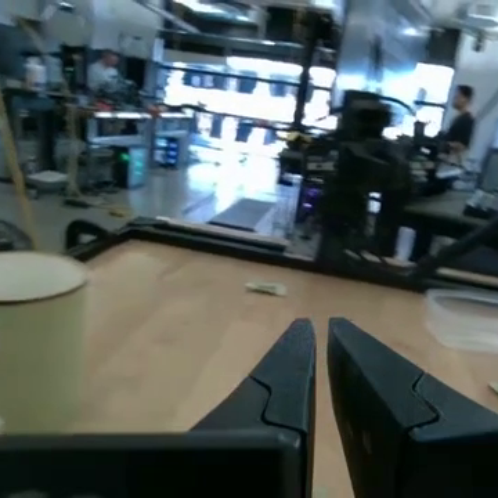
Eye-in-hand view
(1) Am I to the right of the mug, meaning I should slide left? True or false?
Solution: True.
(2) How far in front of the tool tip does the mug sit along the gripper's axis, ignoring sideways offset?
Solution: 161 mm.
